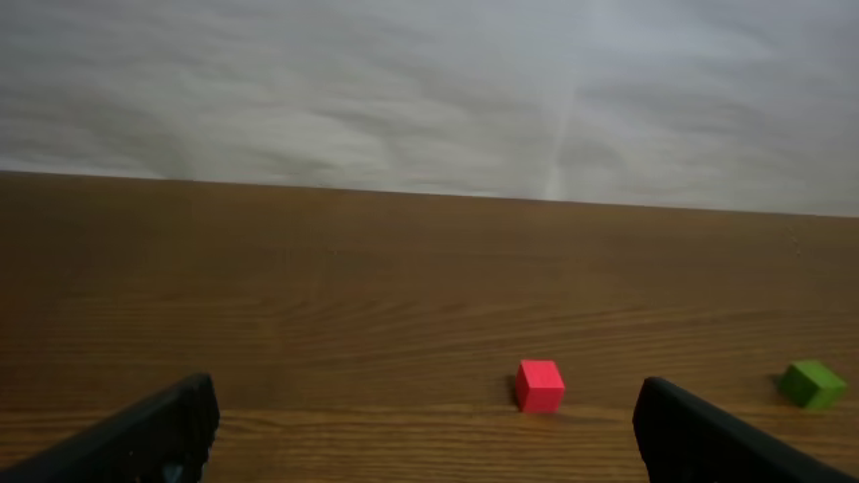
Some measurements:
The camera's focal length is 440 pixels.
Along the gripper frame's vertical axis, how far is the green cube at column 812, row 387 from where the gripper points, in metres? You'd move 0.18 metres down.
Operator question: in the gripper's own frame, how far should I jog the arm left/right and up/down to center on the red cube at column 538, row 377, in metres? Shift 0.07 metres to the right and 0.15 metres down.
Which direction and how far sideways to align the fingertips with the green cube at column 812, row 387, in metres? 0.29 metres to the right, approximately.
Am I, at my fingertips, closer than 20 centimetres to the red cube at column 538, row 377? no
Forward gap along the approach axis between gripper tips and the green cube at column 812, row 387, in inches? About 8 inches along the axis.
